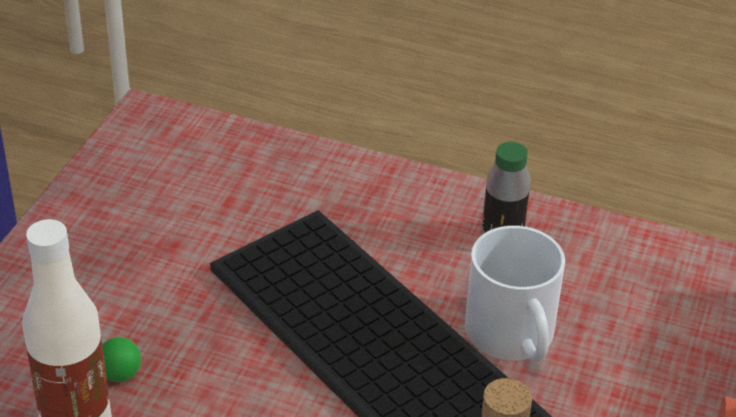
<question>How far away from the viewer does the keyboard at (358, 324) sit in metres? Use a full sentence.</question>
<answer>The depth at the keyboard at (358, 324) is 1.36m.</answer>
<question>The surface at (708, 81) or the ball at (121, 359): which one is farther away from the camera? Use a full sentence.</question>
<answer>Of the surface at (708, 81) and the ball at (121, 359), the more remote from the camera is the surface at (708, 81).</answer>
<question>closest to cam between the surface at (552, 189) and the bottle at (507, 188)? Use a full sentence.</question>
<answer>Between the surface at (552, 189) and the bottle at (507, 188), the one closer to the camera is the bottle at (507, 188).</answer>
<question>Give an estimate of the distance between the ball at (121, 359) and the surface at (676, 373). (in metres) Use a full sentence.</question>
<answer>A string stretched from the ball at (121, 359) to the surface at (676, 373) would measure 0.50m.</answer>
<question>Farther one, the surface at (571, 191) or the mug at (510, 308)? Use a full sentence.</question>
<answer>Looking at the surface at (571, 191) and the mug at (510, 308), the one further back is the surface at (571, 191).</answer>
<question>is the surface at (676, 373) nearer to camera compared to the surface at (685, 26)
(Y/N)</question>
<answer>Y.</answer>
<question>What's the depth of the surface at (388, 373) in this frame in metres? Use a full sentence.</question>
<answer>The surface at (388, 373) lies at roughly 1.32m from the camera.</answer>
